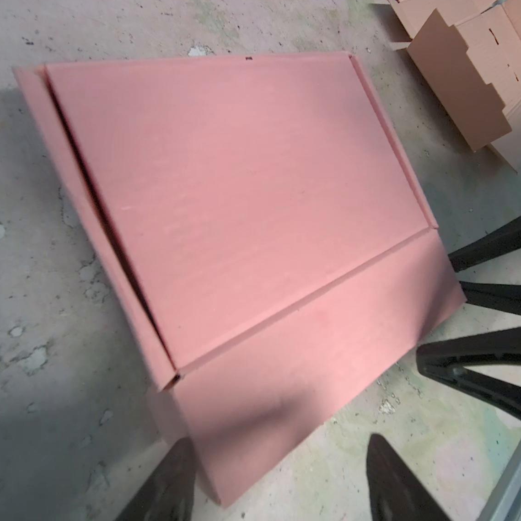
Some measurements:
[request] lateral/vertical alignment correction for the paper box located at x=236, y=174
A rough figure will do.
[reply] left 1cm, up 7cm
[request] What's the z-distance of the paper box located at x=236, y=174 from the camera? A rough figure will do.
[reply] about 12cm
